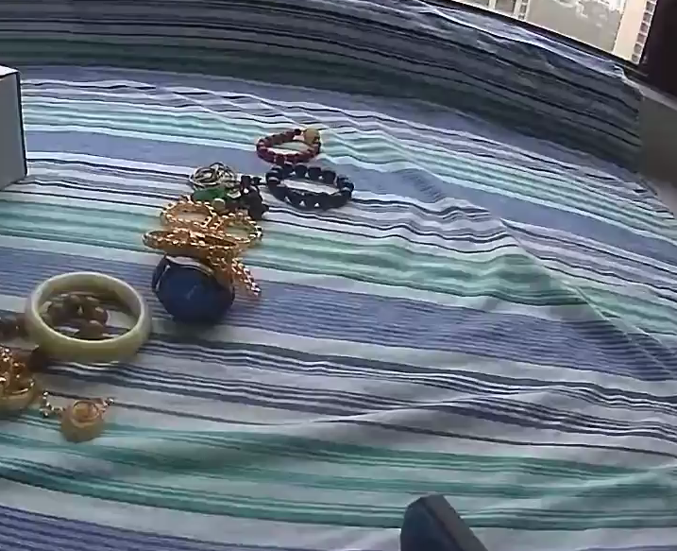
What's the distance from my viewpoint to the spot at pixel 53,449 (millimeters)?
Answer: 257 mm
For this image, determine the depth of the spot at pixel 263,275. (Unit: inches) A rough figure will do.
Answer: 16 in
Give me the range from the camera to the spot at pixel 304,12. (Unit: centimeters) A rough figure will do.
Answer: 71 cm
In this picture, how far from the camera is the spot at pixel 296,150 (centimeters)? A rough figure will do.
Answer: 58 cm
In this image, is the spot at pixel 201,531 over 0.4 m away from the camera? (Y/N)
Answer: N
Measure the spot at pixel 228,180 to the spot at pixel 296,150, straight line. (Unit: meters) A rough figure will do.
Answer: 0.12 m
